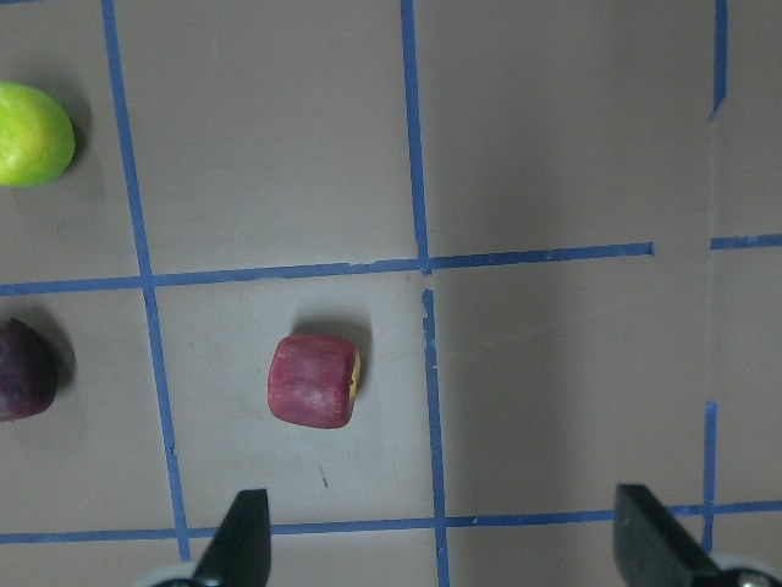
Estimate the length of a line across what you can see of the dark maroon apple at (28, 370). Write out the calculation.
Real size ~ 7.3 cm
Endpoints: (28, 328), (28, 416)
Apparent size = 416 - 328 = 88 px
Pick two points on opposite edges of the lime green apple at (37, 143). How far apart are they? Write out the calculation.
Real size ~ 7.0 cm
Endpoints: (37, 89), (37, 184)
Apparent size = 184 - 89 = 95 px
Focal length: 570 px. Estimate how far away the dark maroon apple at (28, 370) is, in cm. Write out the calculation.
Depth = focal length * real size / apparent size = 570 * 7.3 / 88 = 47.3 cm
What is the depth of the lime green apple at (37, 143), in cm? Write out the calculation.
Depth = focal length * real size / apparent size = 570 * 7.0 / 95 = 42.0 cm
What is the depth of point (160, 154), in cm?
47.1
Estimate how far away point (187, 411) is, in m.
0.51
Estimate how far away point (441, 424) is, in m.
0.50
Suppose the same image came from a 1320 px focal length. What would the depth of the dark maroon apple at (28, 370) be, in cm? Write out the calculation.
Depth = focal length * real size / apparent size = 1320 * 7.3 / 88 = 109.5 cm
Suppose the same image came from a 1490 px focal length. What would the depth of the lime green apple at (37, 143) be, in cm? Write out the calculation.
Depth = focal length * real size / apparent size = 1490 * 7.0 / 95 = 109.8 cm
